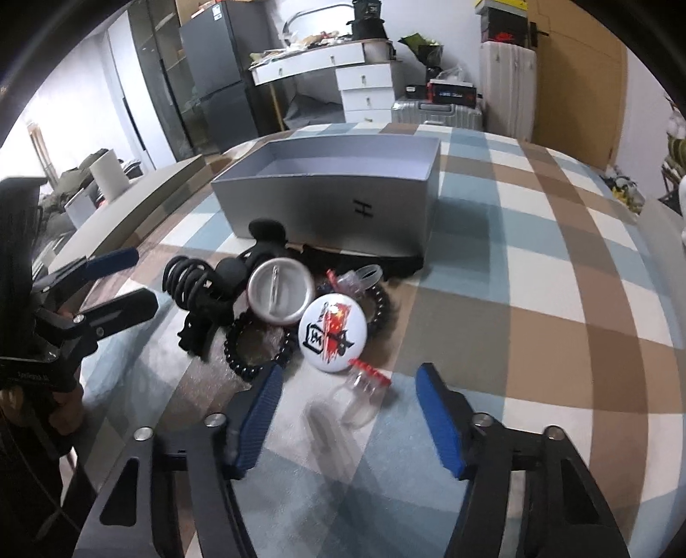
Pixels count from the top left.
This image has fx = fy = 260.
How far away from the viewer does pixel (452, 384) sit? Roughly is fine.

about 12 cm

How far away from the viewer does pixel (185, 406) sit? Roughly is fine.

about 13 cm

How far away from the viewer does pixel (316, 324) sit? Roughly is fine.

about 14 cm

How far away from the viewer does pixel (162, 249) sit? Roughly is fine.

about 26 cm

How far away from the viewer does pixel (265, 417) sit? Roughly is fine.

about 9 cm

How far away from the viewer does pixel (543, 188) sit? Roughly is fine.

about 24 cm

